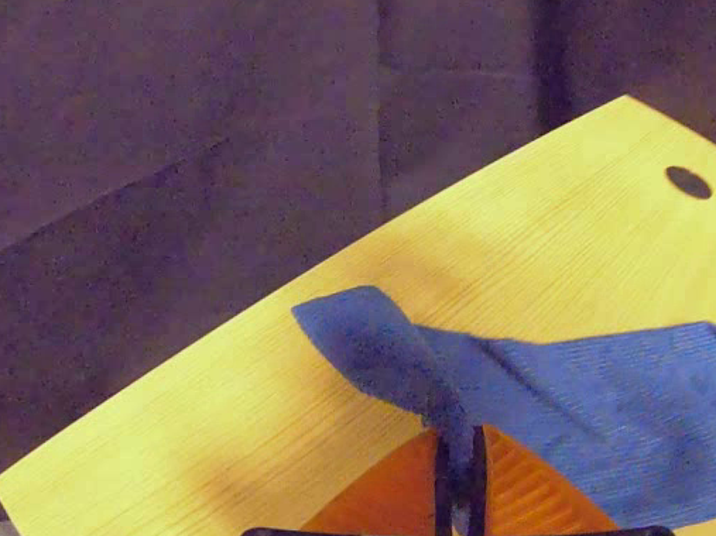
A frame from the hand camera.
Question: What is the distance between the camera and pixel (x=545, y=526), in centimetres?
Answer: 7.6 cm

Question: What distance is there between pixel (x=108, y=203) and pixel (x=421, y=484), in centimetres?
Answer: 51.6 cm

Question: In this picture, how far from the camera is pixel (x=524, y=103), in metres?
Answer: 0.641 m

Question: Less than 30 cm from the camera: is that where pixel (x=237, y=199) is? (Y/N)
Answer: N

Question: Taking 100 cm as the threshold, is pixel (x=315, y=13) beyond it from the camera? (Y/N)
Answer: N

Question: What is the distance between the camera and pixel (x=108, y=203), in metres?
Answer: 0.480 m

